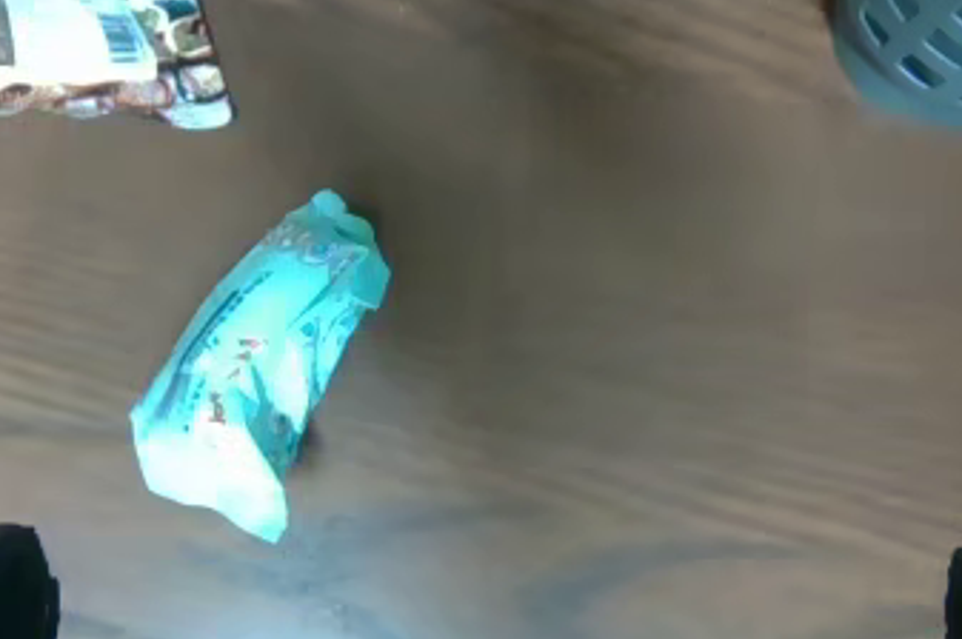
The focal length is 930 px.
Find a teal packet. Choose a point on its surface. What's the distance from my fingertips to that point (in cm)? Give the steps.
Where the fingertips would meet: pixel (487, 580), depth: about 9.5 cm
Teal packet: pixel (226, 403), depth: about 29.3 cm
Forward = object depth - fingertip depth = 29.3 - 9.5 = 19.8 cm
Right of the fingertips: about -8.4 cm
Down from the fingertips: about 1.4 cm
Total distance = sqrt(forward^2 + right^2 + down^2) = sqrt(19.8^2 + (-8.4)^2 + 1.4^2) = 21.6 cm
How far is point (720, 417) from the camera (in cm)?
36.3
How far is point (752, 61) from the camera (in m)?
0.403
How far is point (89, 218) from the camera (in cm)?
35.5
